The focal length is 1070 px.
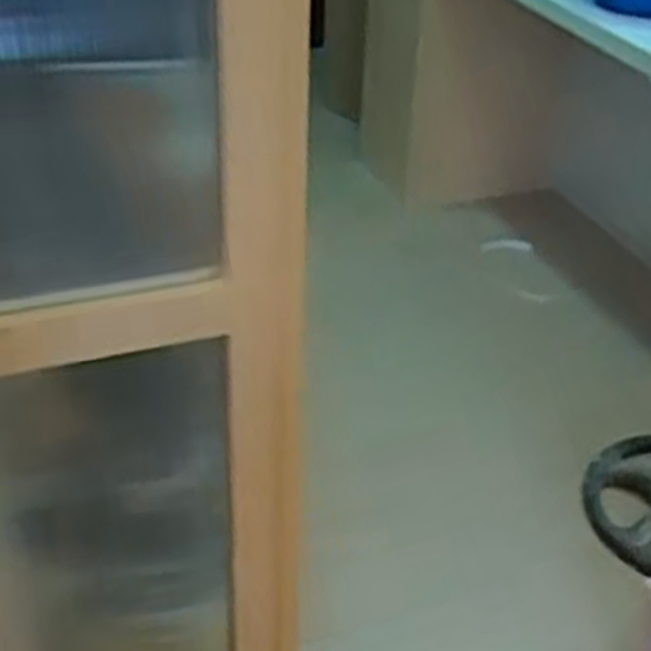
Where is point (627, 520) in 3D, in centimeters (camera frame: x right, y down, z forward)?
(56.4, 36.2, 201.2)

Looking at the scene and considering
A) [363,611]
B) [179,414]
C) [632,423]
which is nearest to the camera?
[179,414]

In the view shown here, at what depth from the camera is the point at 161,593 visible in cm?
150.9

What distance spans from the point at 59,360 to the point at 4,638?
556mm

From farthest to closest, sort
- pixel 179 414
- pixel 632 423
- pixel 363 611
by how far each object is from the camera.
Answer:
1. pixel 632 423
2. pixel 363 611
3. pixel 179 414

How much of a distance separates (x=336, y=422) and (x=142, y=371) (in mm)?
660

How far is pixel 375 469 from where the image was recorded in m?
2.031

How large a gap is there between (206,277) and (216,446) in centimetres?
52.8

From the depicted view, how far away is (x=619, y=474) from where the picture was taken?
6.847 feet

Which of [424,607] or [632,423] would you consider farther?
[632,423]

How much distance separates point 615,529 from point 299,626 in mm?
688

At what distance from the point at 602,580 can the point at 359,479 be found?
45.9cm

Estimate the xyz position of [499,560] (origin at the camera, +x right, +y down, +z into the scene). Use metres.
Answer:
(0.297, 0.398, 1.838)

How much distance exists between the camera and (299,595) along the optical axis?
1663 mm

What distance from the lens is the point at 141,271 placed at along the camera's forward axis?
1.031 meters

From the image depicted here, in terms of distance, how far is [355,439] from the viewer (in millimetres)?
1968

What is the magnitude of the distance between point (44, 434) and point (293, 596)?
45.0 centimetres

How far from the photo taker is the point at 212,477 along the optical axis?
153.5 centimetres

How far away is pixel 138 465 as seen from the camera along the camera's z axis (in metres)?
1.438

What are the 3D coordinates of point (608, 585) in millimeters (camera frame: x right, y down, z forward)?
(481, 441, 1837)

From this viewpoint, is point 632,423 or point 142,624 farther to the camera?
point 632,423

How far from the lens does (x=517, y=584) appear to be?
182.5 centimetres

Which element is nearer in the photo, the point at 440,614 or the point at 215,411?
the point at 215,411
